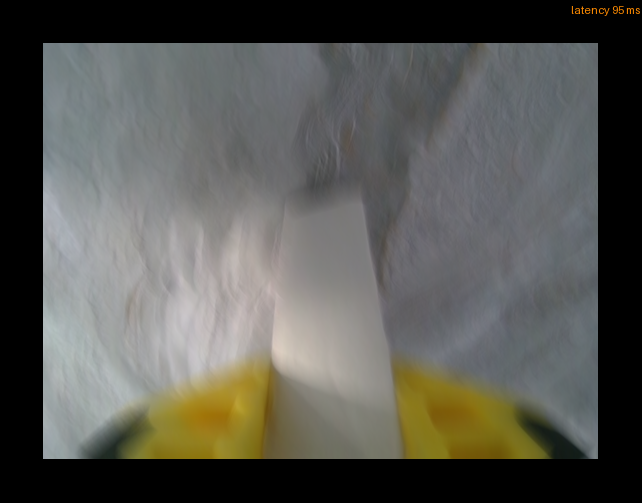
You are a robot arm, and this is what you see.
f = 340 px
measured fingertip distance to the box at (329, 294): 23 mm
